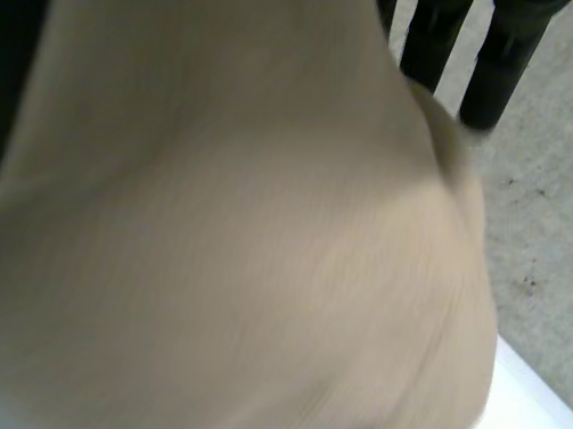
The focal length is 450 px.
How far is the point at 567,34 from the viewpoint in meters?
0.566

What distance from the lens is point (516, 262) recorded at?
577 mm

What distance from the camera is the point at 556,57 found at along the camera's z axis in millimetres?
570

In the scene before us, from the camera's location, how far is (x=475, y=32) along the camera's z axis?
2.022 ft

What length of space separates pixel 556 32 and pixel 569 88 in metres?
0.077

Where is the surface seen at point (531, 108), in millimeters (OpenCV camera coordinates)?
(322, -139, 580)

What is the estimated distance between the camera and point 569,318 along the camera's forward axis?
0.547 m

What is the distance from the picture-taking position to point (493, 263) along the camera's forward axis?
591 mm

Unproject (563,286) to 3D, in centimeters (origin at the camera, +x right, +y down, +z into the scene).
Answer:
(34.7, 9.0, 55.1)

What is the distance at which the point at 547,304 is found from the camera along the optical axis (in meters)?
0.558

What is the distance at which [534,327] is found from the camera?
563mm

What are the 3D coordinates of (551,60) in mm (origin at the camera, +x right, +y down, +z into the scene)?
(346, -200, 573)

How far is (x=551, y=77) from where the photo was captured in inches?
22.50

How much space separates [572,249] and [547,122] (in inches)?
6.55
